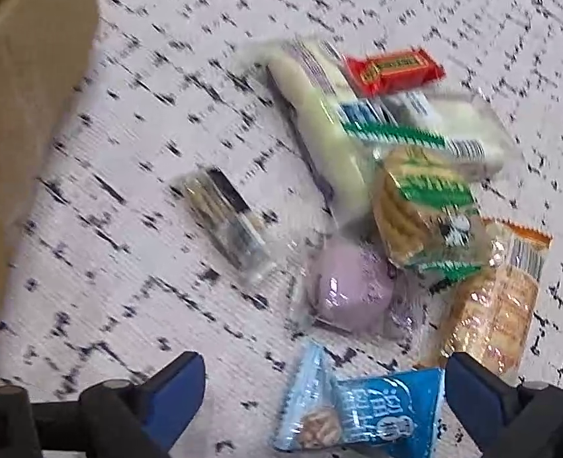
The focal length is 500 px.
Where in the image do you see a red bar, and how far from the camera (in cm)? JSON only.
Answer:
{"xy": [393, 69], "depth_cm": 28.5}

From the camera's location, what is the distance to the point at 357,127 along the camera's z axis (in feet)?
0.731

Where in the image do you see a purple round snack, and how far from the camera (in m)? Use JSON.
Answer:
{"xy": [352, 283], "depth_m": 0.200}

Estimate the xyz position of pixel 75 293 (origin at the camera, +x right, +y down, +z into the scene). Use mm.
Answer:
(-88, 27, 197)

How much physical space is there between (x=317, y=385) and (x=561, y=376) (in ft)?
0.451

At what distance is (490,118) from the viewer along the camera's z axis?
0.270 m

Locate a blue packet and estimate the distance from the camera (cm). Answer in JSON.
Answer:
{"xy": [366, 419], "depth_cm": 16.6}

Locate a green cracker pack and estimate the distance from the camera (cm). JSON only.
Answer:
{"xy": [426, 206], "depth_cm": 20.0}

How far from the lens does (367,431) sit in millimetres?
164

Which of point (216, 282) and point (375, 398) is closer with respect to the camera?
point (375, 398)

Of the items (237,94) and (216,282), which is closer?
(216,282)

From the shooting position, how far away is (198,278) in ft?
0.700

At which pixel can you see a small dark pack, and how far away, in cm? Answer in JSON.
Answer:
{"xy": [226, 220], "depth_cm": 21.1}

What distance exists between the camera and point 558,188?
286 millimetres

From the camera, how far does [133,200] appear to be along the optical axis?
22.4cm

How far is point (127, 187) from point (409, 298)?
0.455 ft

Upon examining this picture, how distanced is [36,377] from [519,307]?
0.699 ft

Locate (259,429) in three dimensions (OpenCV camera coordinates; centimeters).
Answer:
(-1.0, 8.0, 18.5)

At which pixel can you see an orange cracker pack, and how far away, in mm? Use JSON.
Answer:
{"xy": [496, 310], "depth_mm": 203}

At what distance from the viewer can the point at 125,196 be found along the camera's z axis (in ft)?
0.734

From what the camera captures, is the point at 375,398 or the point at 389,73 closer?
the point at 375,398

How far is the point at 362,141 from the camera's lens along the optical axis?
0.222 meters
